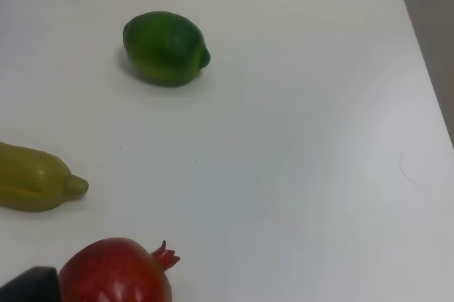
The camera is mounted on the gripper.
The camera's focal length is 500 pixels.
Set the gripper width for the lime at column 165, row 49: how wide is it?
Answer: Maybe 0.079 metres.
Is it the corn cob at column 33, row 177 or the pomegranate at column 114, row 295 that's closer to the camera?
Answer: The pomegranate.
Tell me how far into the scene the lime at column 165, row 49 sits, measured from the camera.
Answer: 0.487 metres from the camera.
